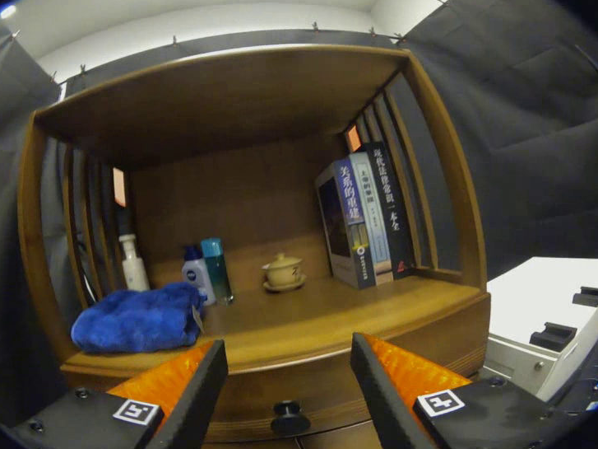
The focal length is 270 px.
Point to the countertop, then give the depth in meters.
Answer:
(328, 314), 0.368 meters

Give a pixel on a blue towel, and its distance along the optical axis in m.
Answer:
(137,320), 0.273 m

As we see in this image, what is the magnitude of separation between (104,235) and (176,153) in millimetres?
270

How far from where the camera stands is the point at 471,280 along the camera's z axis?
1.041ft

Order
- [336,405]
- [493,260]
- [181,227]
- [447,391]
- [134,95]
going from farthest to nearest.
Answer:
[493,260] > [181,227] > [134,95] > [336,405] > [447,391]

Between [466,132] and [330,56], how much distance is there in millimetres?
1387

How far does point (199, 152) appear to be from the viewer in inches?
23.64

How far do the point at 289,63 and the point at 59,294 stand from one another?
3.782 ft

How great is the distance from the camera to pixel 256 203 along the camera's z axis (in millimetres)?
628

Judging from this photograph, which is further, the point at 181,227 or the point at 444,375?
the point at 181,227

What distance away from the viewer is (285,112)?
0.50 m

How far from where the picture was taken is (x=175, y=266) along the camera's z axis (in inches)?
23.26

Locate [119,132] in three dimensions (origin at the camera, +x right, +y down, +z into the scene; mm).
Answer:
(-329, -201, 392)

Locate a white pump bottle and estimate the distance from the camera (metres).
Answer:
[133,262], 0.476 metres

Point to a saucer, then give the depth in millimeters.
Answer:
(285, 287), 540 millimeters

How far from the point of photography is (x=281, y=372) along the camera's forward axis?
0.776ft

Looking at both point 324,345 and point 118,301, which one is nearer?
point 324,345

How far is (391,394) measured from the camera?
0.08 m

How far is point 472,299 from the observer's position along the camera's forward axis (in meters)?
0.28

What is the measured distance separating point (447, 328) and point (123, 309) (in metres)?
0.43

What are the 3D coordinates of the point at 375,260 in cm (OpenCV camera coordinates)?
(14.1, 7.5, 47.7)

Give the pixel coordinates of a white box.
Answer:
[555, 314]
